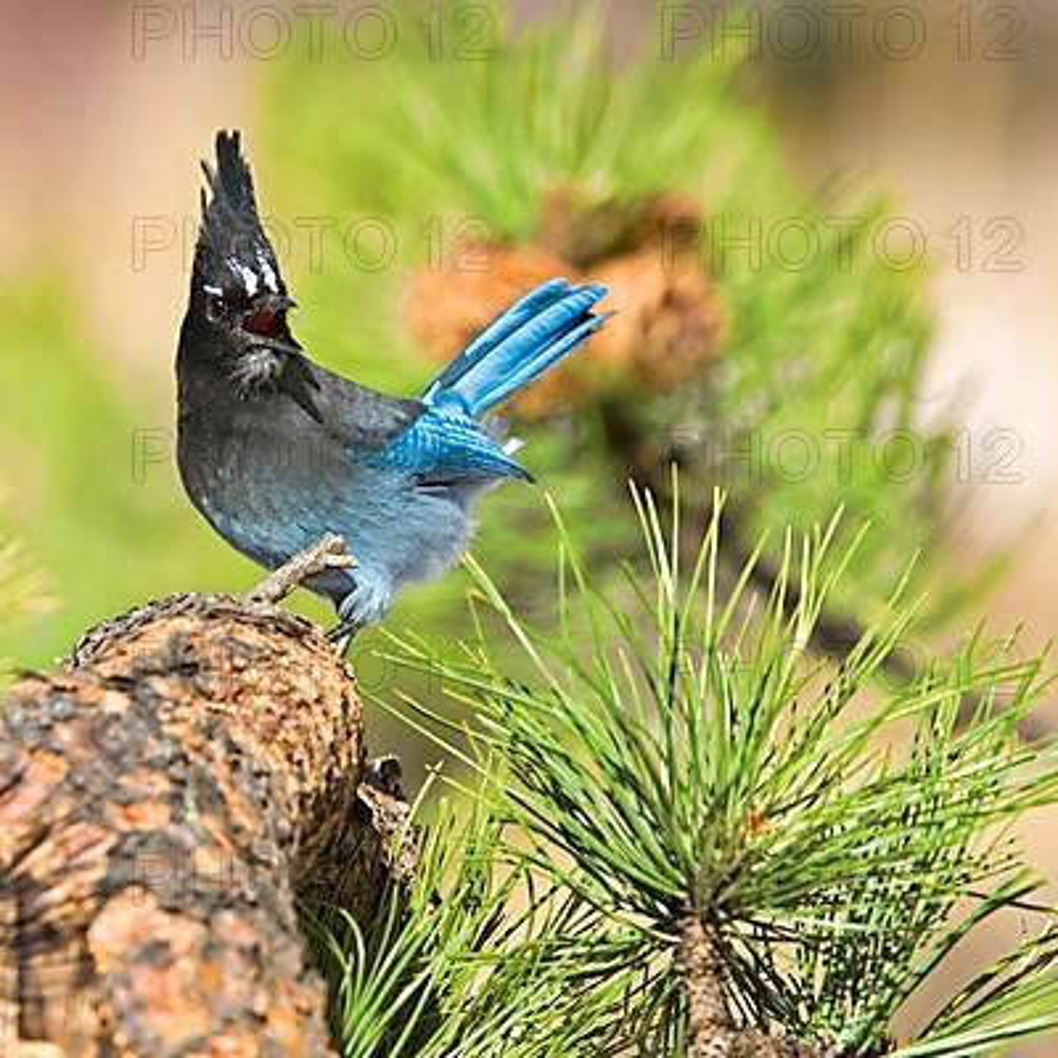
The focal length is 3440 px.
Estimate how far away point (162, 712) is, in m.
0.751
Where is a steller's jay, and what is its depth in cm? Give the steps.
Position in the image: (331, 424)
Opposite edges: (189, 313), (469, 509)
Apparent size = √((469 - 189)² + (509 - 313)²) = 342 px
Real size ≈ 12.0 cm
Depth = focal length · real size / apparent size = 3440 · 12.0 / 342 = 120.7 cm
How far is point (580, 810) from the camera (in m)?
0.803
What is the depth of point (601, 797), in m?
0.798
